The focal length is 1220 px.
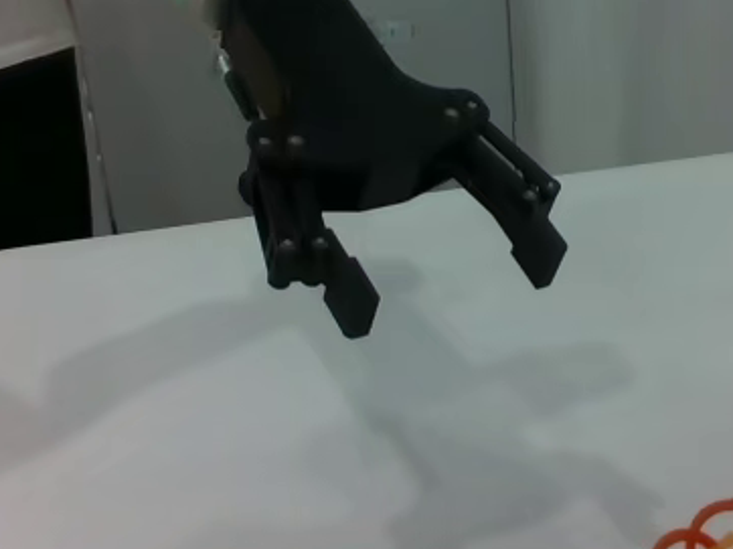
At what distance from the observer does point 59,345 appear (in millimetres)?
662

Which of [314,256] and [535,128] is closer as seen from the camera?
[314,256]

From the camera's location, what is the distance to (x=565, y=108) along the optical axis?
1657 mm

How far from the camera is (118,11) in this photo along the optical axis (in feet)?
5.786

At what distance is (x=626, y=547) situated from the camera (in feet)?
1.532

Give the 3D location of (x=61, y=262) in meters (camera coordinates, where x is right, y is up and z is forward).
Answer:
(-0.182, 0.008, 0.765)

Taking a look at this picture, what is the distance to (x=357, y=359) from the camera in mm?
625

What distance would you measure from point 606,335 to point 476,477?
14.5 centimetres

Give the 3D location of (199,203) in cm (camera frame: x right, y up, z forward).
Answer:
(-25.4, 10.9, 191.2)

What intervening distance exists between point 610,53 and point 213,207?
73.1 centimetres

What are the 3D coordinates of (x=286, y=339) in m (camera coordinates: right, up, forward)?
(-0.041, -0.034, 0.649)

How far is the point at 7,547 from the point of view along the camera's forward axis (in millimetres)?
501

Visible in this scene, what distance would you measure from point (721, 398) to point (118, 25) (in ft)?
4.519

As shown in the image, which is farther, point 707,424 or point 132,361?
point 132,361

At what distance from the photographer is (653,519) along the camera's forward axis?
482 millimetres

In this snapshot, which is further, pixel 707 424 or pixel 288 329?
pixel 288 329

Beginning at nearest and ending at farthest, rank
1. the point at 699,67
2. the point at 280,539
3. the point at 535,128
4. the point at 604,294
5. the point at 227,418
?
the point at 280,539 < the point at 227,418 < the point at 604,294 < the point at 699,67 < the point at 535,128

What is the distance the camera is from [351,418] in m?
0.570

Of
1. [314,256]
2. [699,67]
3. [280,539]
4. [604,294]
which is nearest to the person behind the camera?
[314,256]

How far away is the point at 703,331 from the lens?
627 millimetres

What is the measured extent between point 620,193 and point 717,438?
1.035ft

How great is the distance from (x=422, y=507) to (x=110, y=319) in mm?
255

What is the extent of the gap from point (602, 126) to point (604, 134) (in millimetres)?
11
